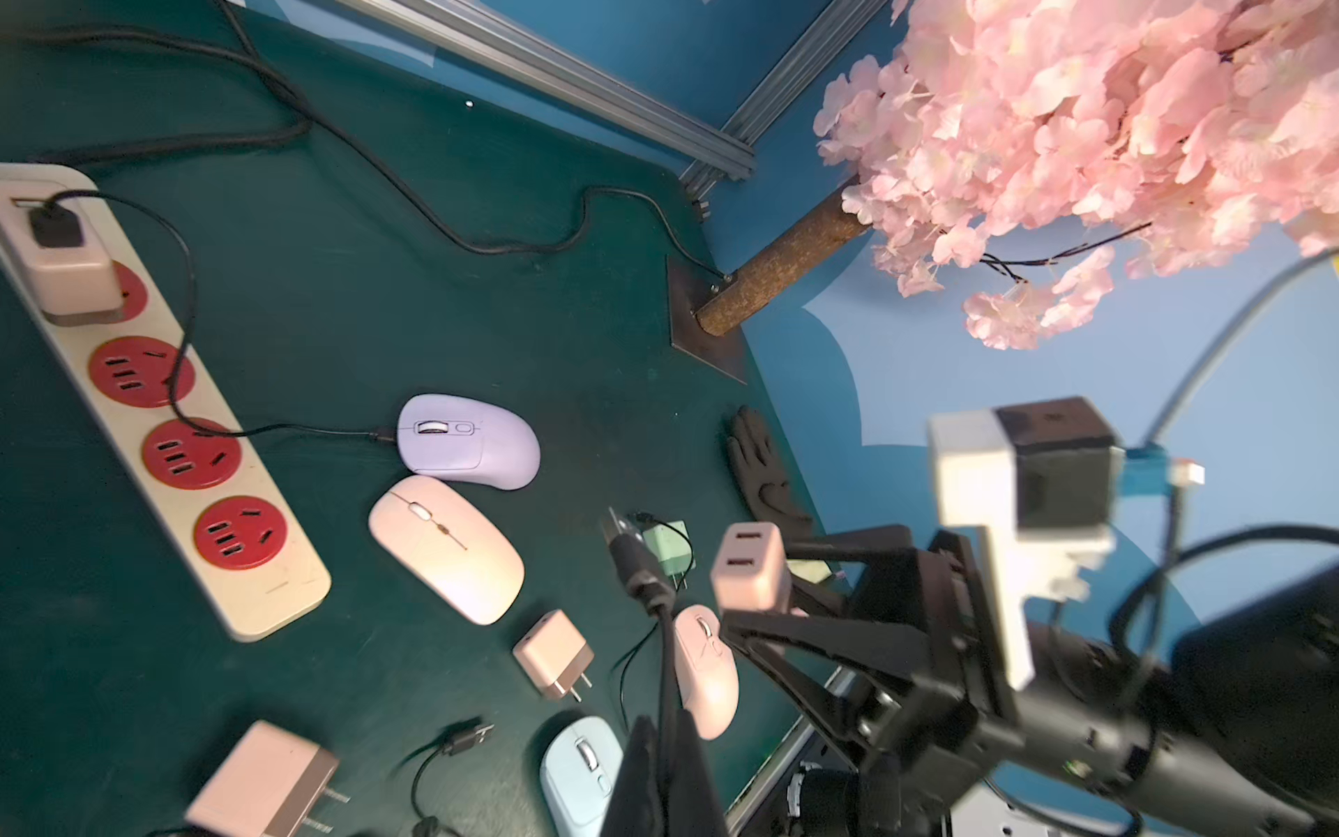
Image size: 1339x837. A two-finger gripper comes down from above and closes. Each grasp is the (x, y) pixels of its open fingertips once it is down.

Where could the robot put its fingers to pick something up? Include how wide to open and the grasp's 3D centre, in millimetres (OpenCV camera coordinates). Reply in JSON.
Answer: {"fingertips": [[463, 709], [471, 769]], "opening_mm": 34, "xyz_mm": [-124, 171, 301]}

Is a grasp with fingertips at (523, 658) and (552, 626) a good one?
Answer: No

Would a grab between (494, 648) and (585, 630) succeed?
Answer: No

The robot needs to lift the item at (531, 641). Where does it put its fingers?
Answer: [[545, 725], [553, 593]]

